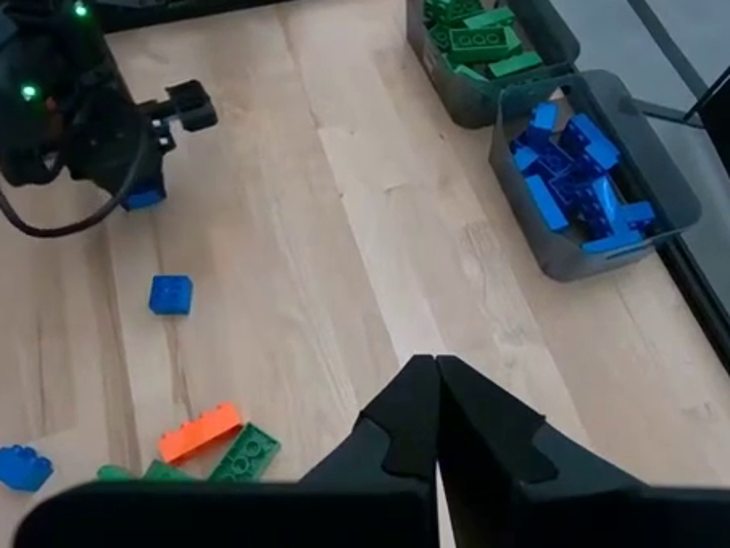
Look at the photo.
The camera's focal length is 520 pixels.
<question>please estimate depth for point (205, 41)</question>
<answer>~25.6in</answer>
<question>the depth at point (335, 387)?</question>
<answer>~18.6in</answer>
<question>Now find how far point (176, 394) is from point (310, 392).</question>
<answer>~4.6in</answer>
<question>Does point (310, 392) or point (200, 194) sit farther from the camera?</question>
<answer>Point (200, 194)</answer>
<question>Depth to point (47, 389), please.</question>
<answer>~18.4in</answer>
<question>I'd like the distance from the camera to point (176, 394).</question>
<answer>~18.4in</answer>
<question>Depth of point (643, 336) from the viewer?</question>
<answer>~19.6in</answer>
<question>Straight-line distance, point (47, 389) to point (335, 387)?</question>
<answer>~10.0in</answer>
